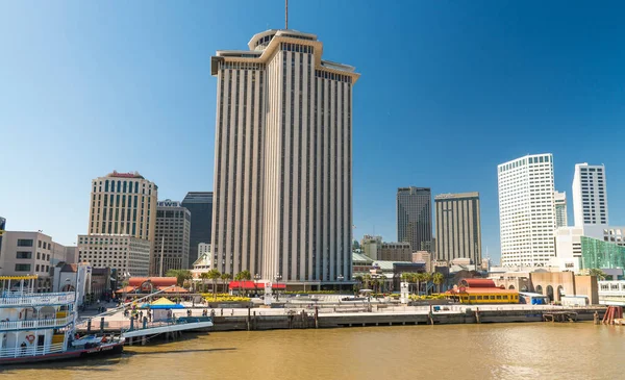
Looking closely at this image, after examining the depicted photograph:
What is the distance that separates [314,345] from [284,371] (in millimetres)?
15562

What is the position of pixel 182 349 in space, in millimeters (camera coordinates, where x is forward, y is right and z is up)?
(59438, -16262, -19985)

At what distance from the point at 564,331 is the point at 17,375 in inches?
3083

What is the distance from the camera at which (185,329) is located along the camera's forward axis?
6981cm

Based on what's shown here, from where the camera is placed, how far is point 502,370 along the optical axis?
5003 cm

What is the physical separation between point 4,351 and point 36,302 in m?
5.69

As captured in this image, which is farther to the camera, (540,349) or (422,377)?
(540,349)

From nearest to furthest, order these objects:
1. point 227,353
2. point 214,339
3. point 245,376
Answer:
point 245,376 → point 227,353 → point 214,339

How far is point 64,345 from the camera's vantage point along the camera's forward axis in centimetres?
5384

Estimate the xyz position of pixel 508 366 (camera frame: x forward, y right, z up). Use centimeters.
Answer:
(5141, 2129, -1921)

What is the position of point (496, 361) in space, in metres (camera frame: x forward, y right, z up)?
(53.84, 20.88, -19.52)

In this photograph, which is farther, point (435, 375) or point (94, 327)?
point (94, 327)

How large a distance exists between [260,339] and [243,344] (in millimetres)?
4282

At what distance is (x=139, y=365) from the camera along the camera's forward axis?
50375 mm

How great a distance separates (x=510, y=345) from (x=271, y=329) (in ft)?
120

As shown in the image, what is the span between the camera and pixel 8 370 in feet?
159

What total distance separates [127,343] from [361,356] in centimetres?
3080

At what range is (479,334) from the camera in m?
74.8

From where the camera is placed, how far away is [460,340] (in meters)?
67.9

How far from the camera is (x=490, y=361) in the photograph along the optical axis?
53875 mm

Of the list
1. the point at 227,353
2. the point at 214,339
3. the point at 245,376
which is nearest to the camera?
the point at 245,376

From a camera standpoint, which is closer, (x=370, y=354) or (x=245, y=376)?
(x=245, y=376)

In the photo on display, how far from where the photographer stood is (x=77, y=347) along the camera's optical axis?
2168 inches
